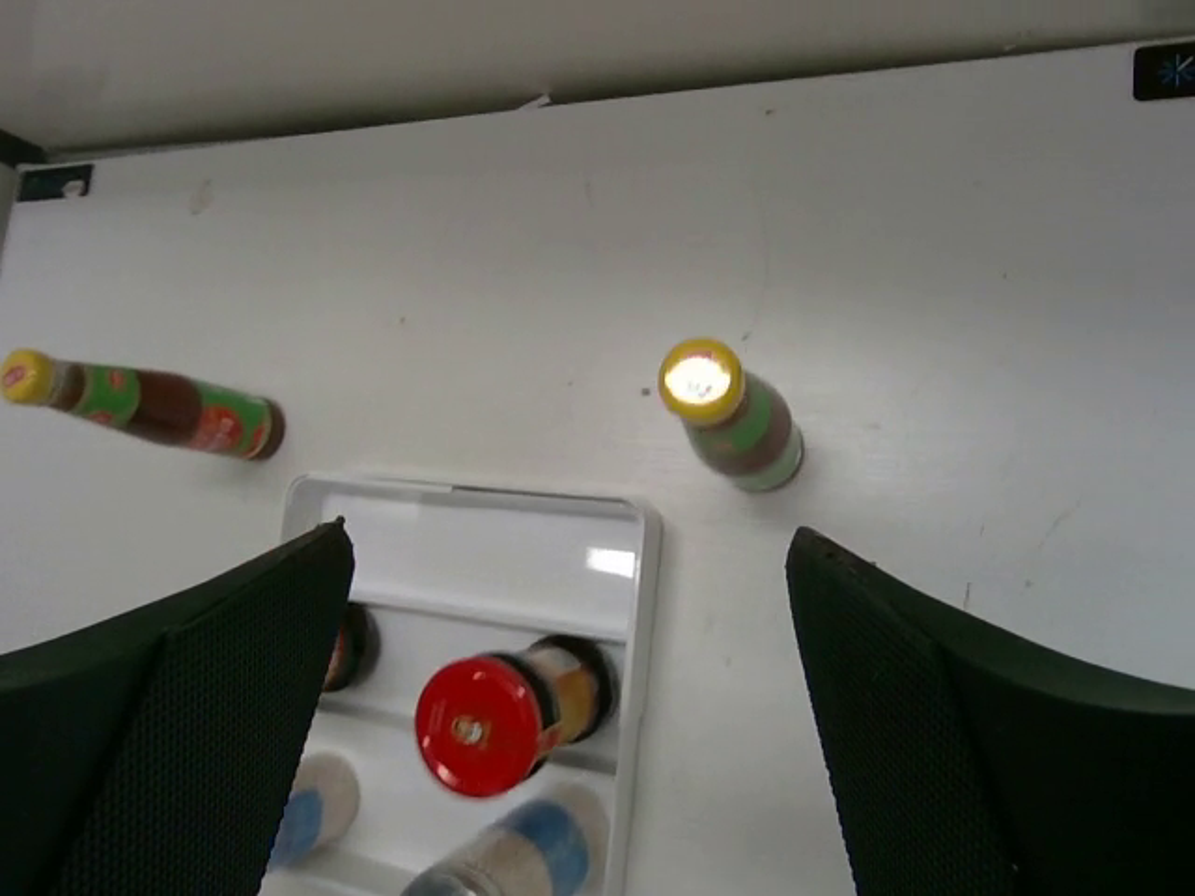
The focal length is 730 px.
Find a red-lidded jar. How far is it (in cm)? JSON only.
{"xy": [495, 714], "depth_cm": 34.5}
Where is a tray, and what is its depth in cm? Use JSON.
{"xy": [471, 570], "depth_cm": 50.8}
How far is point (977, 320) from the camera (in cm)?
42.6
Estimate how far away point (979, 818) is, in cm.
7.5
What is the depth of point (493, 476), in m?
0.52
